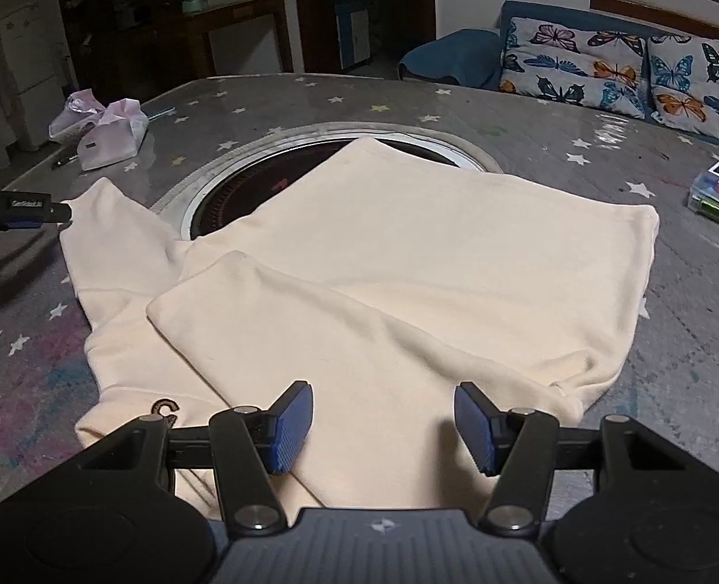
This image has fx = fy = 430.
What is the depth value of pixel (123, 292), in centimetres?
26.5 centimetres

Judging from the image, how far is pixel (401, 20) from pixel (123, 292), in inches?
149.2 inches

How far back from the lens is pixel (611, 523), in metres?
0.048 metres

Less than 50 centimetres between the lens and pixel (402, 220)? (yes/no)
yes

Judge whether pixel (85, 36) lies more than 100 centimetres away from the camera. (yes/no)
yes

